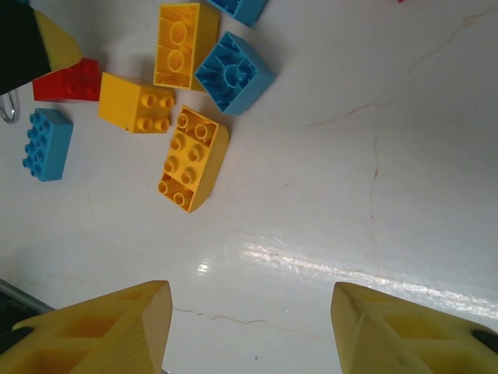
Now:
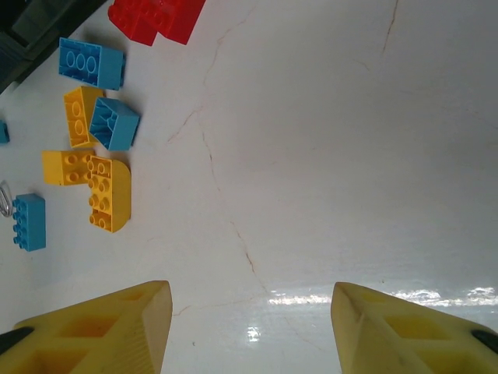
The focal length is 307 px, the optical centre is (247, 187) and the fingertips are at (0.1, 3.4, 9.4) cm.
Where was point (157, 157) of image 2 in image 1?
[282, 139]
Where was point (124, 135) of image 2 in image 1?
[247, 97]
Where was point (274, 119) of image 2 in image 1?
out of view
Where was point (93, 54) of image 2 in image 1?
out of view
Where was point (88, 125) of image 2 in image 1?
[196, 64]
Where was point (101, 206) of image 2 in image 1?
[185, 177]
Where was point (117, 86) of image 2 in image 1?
[252, 21]
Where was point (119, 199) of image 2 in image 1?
[208, 174]
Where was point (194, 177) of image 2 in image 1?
[336, 186]
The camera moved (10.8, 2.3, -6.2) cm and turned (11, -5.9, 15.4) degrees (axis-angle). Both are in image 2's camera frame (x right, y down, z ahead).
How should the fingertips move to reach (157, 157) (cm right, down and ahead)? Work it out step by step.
Match in image 1: (282, 139)
Lens distortion: small
Corrected for the turn = (282, 139) rotated by (-11, 5.9, -15.4) degrees = (307, 186)
Parallax in x = 307 - 157 = 150 px
Pixels from centre = 307 - 247 = 60 px
Depth = (focal length × move right - pixels from centre × move ahead) / parallax = (307 × 10.8 - 60 × (-6.2)) / 150 = (3315.6 - (-372)) / 150 = 3687.6 / 150 = 24.6 cm
Right of the camera = (x - centre x) × depth / focal length = (157 - 247) × 24.6 / 307 = -7.2 cm
Down from the camera = (y - centre y) × depth / focal length = (157 - 187) × 24.6 / 307 = -2.4 cm
Offset = (right, down, depth) - fingertips = (-7.2, -2.4, 24.6) - (0.1, 3.4, 9.4) = (-7.3, -5.8, 15.2) cm
Between the fingers? no
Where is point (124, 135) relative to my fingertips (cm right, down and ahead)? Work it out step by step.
Match in image 1: (247, 97)
Lens distortion: small
Corrected for the turn = (247, 97) rotated by (-11, 5.9, -15.4) degrees = (262, 157)
Parallax in x = 262 - 124 = 138 px
Pixels from centre = 262 - 247 = 15 px
Depth = (focal length × move right - pixels from centre × move ahead) / parallax = (307 × 10.8 - 15 × (-6.2)) / 138 = (3315.6 - (-93)) / 138 = 3408.6 / 138 = 24.7 cm
Right of the camera = (x - centre x) × depth / focal length = (124 - 247) × 24.7 / 307 = -9.9 cm
Down from the camera = (y - centre y) × depth / focal length = (135 - 187) × 24.7 / 307 = -4.2 cm
Offset = (right, down, depth) - fingertips = (-9.9, -4.2, 24.7) - (0.1, 3.4, 9.4) = (-10.0, -7.6, 15.3) cm
Between the fingers? no
